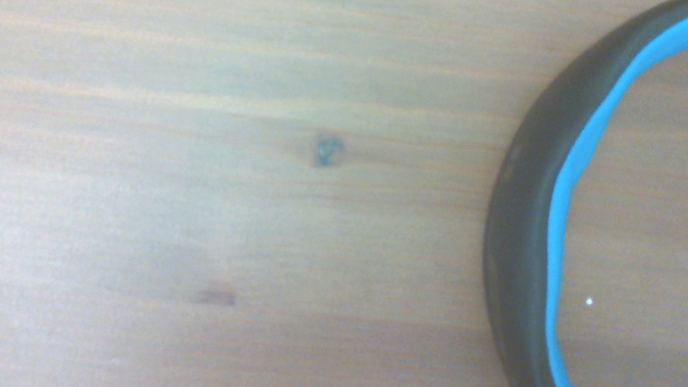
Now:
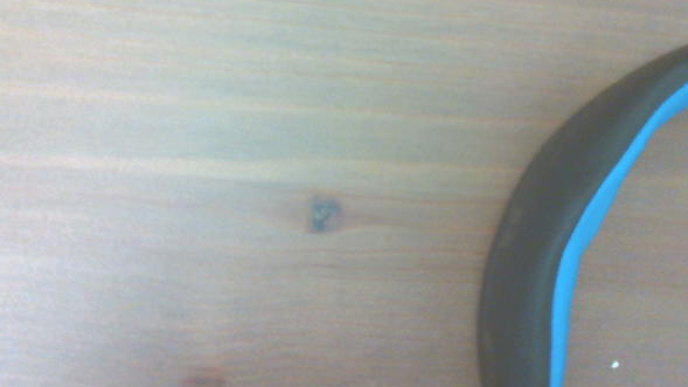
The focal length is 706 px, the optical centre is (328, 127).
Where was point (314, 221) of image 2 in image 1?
[319, 156]
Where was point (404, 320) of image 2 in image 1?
[397, 248]
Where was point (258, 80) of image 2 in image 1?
[274, 27]
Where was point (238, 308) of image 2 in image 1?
[249, 229]
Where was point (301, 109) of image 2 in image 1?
[311, 55]
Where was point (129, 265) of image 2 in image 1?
[153, 187]
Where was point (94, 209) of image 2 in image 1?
[124, 136]
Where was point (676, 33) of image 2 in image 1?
[655, 0]
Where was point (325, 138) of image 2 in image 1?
[331, 82]
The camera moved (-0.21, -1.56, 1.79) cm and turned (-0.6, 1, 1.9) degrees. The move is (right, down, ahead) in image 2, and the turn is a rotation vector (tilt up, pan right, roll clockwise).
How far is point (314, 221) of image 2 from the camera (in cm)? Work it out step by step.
Same point in image 1: (319, 156)
Lens distortion: small
With the camera's turn undone = (319, 156) rotated by (0.6, -1, -1.9) degrees = (308, 149)
Shift in y = 149 - 221 = -72 px
Pixels from centre = 149 - 127 = 22 px
Depth = (focal length * move down - pixels from centre * move ahead) / shift = (706 * (-1.56) - 22 * 1.79) / (-72) = (-1101.36 - 39.38) / (-72) = -1140.74 / (-72) = 15.8 cm
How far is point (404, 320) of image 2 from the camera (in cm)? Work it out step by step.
Same point in image 1: (397, 248)
Lens distortion: small
With the camera's turn undone = (397, 248) rotated by (0.6, -1, -1.9) degrees = (388, 238)
Shift in y = 238 - 320 = -82 px
Pixels from centre = 238 - 127 = 111 px
Depth = (focal length * move down - pixels from centre * move ahead) / shift = (706 * (-1.56) - 111 * 1.79) / (-82) = (-1101.36 - 198.69) / (-82) = -1300.05 / (-82) = 15.9 cm
